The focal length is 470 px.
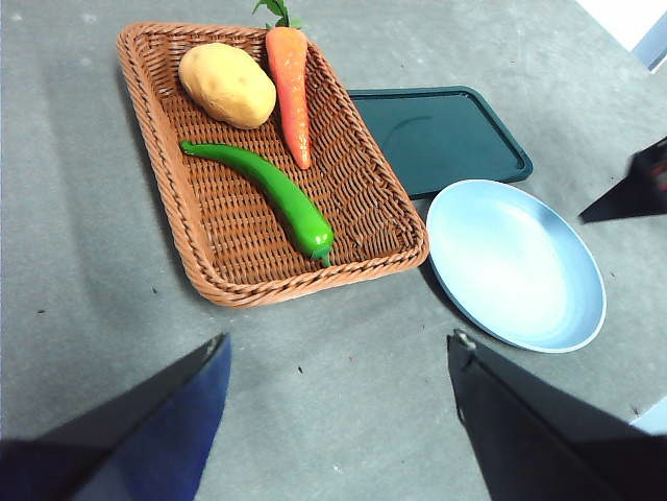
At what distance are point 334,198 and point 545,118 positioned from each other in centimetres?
41.9

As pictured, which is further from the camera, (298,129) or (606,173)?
(606,173)

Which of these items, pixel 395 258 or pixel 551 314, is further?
pixel 551 314

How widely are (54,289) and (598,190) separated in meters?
0.628

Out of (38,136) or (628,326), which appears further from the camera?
(628,326)

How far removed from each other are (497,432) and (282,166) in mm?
381

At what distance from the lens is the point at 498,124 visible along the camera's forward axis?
2.066 ft

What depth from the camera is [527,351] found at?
1.451 ft

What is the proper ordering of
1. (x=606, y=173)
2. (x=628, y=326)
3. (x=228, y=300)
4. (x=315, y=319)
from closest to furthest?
(x=228, y=300) < (x=315, y=319) < (x=628, y=326) < (x=606, y=173)

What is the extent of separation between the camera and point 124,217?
38.3 cm

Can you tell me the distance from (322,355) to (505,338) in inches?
6.73

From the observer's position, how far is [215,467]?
30.5cm

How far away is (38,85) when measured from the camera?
0.430 meters

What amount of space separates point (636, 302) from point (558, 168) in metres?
0.198

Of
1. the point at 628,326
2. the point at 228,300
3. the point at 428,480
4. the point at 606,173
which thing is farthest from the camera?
the point at 606,173

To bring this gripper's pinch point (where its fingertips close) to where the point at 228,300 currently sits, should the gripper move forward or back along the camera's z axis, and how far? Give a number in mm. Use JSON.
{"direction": "forward", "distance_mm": 171}

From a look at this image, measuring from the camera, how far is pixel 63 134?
410 mm

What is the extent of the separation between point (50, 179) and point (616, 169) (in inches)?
27.35

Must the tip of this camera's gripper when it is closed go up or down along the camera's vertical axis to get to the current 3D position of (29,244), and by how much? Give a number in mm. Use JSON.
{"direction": "up", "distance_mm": 32}

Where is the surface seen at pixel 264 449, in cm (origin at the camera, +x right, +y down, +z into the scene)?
(-5.2, 13.3, 32.0)

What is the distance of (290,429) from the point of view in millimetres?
332

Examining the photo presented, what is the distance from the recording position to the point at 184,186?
37.4 centimetres

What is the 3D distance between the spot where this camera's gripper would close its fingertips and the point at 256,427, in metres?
0.223

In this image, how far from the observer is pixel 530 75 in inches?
29.83

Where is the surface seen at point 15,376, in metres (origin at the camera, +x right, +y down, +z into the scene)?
(-0.204, 0.078, 0.296)

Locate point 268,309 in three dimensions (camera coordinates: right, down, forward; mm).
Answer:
(-59, 46, 379)

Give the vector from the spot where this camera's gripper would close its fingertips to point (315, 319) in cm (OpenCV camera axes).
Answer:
(-2.1, 2.9, 25.4)
